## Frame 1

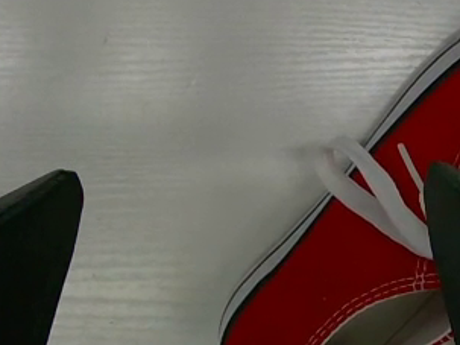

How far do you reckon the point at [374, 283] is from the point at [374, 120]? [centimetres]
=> 8.0
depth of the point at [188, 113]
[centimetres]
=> 27.2
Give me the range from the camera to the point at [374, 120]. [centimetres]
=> 26.9
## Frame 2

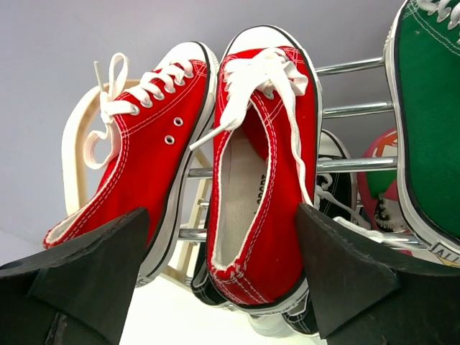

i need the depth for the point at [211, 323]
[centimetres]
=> 51.0
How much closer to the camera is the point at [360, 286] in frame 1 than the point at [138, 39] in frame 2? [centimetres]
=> 8.7
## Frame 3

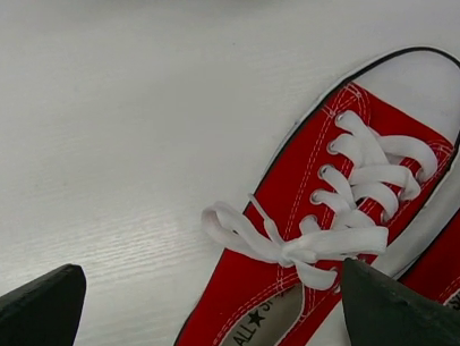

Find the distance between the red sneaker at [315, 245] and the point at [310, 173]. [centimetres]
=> 6.1
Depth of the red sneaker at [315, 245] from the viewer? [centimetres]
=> 19.3
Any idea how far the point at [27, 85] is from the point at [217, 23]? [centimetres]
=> 14.0
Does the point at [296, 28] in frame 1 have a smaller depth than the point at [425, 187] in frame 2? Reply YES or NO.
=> NO.
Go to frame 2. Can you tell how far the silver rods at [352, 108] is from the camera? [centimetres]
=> 24.1
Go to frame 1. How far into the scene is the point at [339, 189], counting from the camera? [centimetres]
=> 23.7
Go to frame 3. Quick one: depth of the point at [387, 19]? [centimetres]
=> 30.3
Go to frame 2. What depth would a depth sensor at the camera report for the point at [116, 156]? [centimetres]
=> 20.0
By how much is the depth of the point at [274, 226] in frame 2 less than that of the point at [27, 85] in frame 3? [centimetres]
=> 18.3
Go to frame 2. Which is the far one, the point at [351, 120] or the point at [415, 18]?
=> point at [351, 120]
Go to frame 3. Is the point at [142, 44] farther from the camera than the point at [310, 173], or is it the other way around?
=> point at [142, 44]
